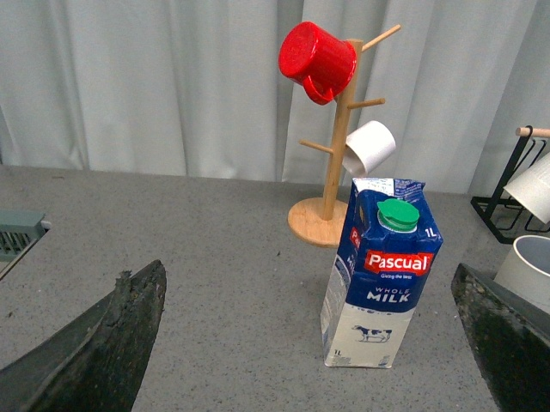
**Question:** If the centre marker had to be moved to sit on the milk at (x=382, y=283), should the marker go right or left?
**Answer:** Right

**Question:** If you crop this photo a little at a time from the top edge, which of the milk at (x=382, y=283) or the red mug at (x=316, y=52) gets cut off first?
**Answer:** The red mug

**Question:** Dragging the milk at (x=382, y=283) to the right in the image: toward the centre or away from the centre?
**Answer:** Away from the centre

